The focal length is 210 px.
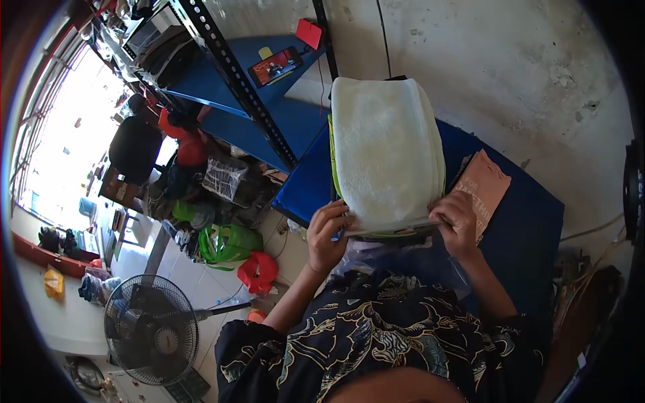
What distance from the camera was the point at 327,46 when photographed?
1.969 feet

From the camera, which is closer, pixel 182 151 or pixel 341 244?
pixel 341 244

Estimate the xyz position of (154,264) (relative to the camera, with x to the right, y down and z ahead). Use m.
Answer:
(-1.735, 0.727, 1.462)

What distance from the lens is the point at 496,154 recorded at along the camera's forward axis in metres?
0.695

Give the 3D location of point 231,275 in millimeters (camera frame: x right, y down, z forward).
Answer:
(-720, 638, 1380)

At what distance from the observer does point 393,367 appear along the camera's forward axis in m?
0.141

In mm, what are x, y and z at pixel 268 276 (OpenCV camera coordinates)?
(-376, 558, 1269)

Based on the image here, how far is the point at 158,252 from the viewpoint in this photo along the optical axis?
154.0 centimetres

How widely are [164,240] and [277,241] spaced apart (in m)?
1.363

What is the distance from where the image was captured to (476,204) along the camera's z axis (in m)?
0.486

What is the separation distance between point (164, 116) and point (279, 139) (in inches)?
49.23

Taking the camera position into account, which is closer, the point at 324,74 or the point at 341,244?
the point at 341,244

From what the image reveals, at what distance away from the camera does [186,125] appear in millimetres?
1208

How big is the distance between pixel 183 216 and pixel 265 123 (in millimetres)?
1074

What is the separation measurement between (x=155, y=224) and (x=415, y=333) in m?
2.774

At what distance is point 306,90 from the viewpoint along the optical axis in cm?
98.8

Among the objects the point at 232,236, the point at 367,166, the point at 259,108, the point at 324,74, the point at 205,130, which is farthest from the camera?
the point at 205,130

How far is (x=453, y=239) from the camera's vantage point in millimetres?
269

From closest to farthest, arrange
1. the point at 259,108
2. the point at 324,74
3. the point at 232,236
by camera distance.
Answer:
the point at 259,108 < the point at 324,74 < the point at 232,236

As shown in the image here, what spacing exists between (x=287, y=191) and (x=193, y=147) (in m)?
1.084

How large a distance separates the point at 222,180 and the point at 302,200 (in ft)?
2.413

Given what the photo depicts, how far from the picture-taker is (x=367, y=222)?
329 mm

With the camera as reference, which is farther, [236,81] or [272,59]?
[272,59]
